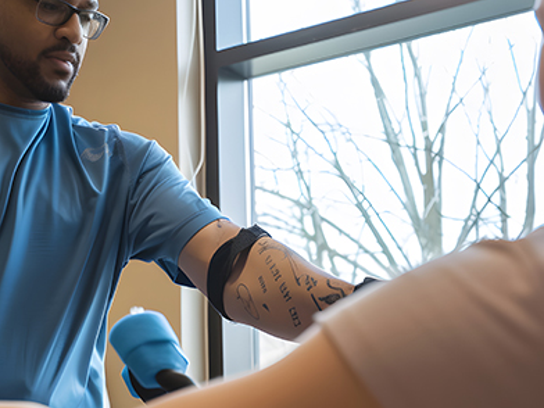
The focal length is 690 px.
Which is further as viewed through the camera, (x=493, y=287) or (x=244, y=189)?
(x=244, y=189)

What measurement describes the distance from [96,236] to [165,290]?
3.67 feet

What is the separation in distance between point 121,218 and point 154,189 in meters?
0.08

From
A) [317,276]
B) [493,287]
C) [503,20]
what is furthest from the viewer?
[503,20]

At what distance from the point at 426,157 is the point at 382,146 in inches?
5.9

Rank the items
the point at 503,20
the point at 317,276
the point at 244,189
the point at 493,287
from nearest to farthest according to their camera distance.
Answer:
the point at 493,287, the point at 317,276, the point at 503,20, the point at 244,189

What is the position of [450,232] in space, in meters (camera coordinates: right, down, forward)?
(0.53, 0.08, 2.11)

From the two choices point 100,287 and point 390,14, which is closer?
point 100,287

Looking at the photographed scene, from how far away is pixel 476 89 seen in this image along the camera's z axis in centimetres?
209

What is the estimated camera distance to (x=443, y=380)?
327 millimetres

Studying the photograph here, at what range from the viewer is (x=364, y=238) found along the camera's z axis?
2.24m

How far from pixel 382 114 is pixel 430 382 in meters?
1.96

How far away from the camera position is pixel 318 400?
0.34m

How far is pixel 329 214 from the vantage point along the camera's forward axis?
2.30 metres

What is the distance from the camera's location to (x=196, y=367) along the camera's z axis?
235 cm

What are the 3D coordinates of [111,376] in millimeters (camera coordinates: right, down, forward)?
(-566, 609, 2427)

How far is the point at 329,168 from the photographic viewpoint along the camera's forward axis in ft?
7.59

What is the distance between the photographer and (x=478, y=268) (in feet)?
1.14

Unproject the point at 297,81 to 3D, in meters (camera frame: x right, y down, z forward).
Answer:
(0.09, -0.43, 2.44)

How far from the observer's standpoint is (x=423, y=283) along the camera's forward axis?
35cm

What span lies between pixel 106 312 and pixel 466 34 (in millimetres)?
1435

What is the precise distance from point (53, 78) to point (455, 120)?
1.26 meters
